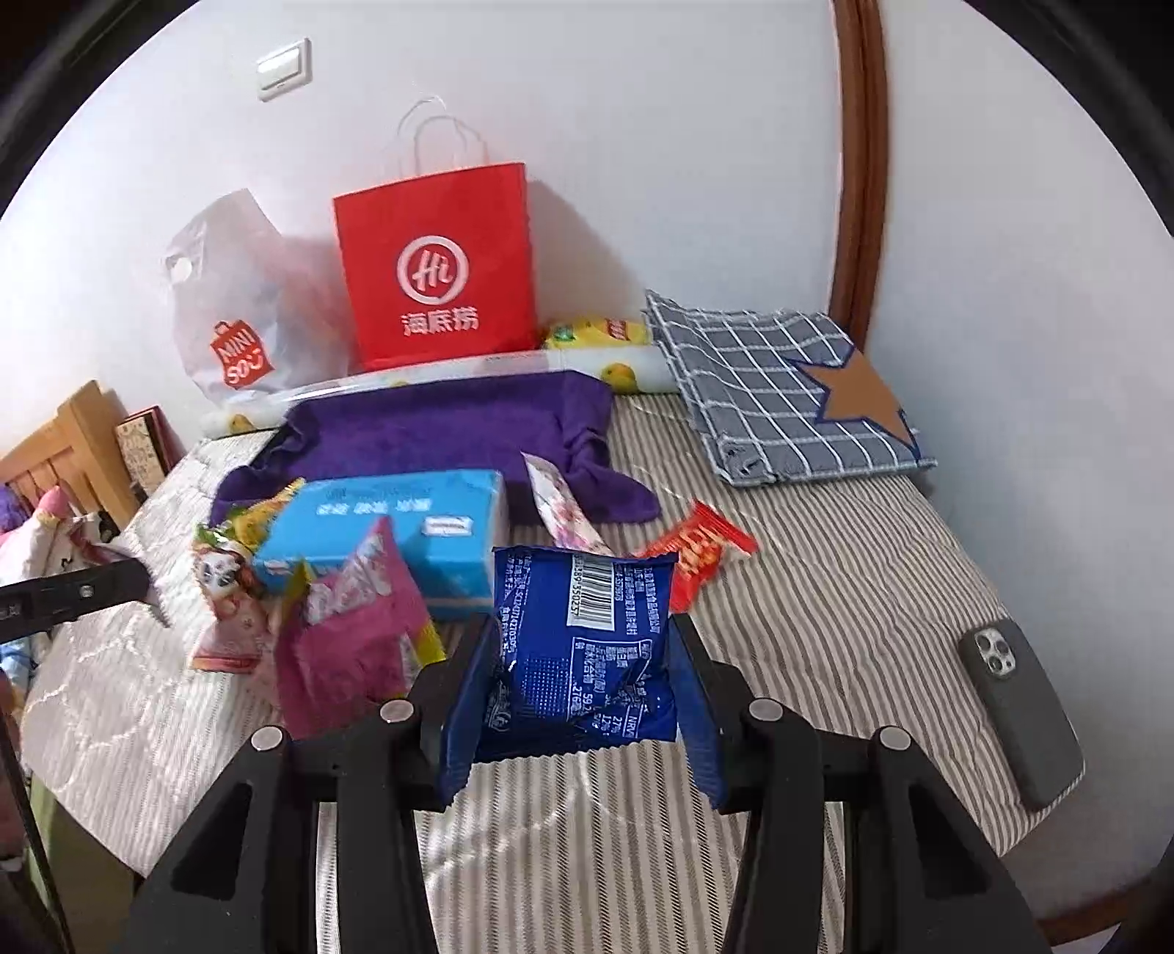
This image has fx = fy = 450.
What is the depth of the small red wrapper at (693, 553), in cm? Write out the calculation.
Actual size: about 4.1 cm
Opposite edges: (671, 529), (714, 576)
Size in the image = sqrt((714 - 671)^2 + (576 - 529)^2) = 64 px
Distance = focal length * actual size / size in the image = 450 * 4.1 / 64 = 28.8 cm
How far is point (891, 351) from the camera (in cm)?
50.0
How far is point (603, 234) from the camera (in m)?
0.52
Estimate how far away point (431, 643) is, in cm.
21.5
